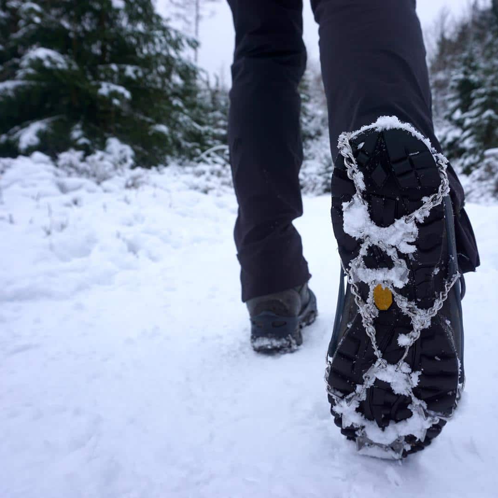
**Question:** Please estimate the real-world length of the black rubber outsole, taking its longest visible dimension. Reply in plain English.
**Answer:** End to end, the black rubber outsole spans about 27.8 centimeters.

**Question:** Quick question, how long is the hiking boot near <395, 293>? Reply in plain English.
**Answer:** The longest side of the hiking boot near <395, 293> is approximately 29.2 centimeters.

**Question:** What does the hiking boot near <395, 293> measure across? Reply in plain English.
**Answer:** The span of the hiking boot near <395, 293> from edge to edge is 10.3 centimeters.

